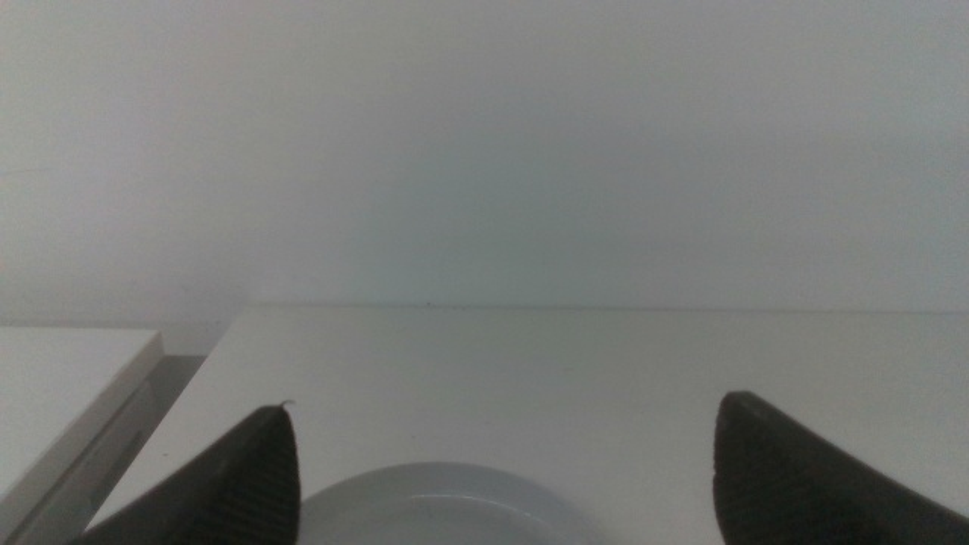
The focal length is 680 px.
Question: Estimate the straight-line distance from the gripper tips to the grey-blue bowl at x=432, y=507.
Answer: 0.299 m.

